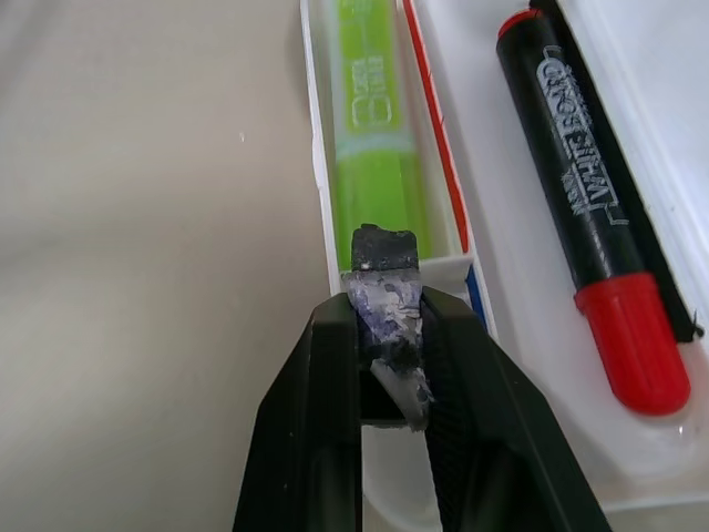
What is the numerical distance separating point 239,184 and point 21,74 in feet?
0.35

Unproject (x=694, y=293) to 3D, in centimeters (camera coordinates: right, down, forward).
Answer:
(9.2, 0.7, 11.5)

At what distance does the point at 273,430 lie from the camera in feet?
0.21

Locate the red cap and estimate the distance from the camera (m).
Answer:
(626, 334), 0.105 m

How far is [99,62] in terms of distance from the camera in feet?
0.55

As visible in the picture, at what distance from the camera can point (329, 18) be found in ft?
0.52

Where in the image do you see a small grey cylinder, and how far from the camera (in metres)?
(384, 300), 0.084 metres

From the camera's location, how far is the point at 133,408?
0.12 m

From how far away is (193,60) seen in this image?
0.16 meters

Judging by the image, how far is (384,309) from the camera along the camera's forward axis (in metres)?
0.08

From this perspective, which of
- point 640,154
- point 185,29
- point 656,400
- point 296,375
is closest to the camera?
point 296,375

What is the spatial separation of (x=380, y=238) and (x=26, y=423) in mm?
117

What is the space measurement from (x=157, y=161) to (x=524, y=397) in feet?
0.45

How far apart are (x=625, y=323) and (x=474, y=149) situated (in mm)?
66

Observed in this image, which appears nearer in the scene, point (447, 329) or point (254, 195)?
point (447, 329)

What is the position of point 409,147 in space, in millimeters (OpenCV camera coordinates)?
(17, -34, 125)

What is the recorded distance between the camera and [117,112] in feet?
0.52

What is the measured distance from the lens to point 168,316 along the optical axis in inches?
5.17

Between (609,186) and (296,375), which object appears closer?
(296,375)
